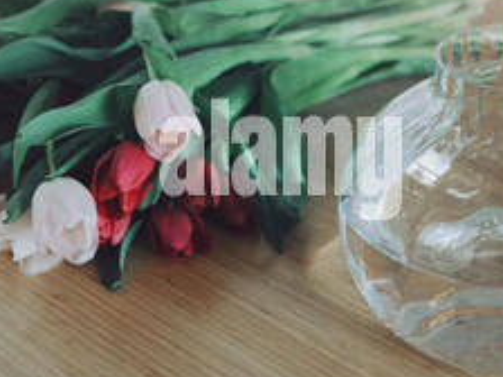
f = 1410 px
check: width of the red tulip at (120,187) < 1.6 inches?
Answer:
Yes.
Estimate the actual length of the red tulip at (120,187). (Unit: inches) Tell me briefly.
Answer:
Roughly 2.2 inches at its longest.
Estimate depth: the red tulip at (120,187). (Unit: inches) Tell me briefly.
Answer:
29.0 inches.
